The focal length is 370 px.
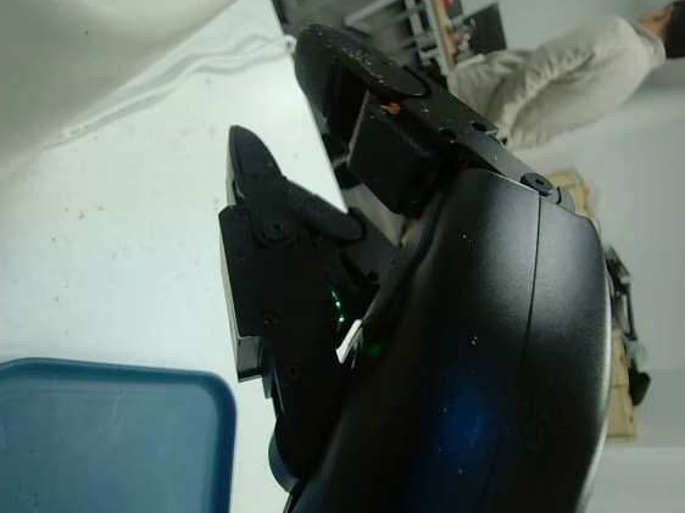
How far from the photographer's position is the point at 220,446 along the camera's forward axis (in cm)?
25.3

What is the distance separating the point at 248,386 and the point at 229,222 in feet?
0.785

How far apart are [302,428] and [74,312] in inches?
7.59

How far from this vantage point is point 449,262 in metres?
0.066

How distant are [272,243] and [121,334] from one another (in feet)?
0.605

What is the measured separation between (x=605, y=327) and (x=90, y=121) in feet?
0.913

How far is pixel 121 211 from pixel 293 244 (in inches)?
7.85

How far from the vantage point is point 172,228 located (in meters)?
0.266

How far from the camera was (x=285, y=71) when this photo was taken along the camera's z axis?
0.447 m

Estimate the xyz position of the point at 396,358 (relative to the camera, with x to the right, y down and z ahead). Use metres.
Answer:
(0.009, 0.017, 0.062)

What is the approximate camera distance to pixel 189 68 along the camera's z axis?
1.022 feet

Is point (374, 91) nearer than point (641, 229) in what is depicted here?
Yes

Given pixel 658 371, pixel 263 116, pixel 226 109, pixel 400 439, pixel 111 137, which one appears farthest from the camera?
pixel 658 371

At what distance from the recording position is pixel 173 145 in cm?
28.1

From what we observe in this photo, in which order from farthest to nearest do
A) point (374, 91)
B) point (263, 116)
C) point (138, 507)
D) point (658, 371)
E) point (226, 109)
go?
1. point (658, 371)
2. point (263, 116)
3. point (226, 109)
4. point (138, 507)
5. point (374, 91)

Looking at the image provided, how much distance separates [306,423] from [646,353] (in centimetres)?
314.4

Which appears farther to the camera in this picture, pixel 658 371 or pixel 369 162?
pixel 658 371

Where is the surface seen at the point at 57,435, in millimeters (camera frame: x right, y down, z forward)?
(-138, 87, 178)

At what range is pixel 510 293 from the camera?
0.211ft

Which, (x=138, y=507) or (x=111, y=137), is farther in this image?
(x=111, y=137)

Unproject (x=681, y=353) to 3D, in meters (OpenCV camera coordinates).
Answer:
(2.216, 0.637, 2.321)

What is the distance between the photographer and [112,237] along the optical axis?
0.743ft

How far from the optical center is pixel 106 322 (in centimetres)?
21.4
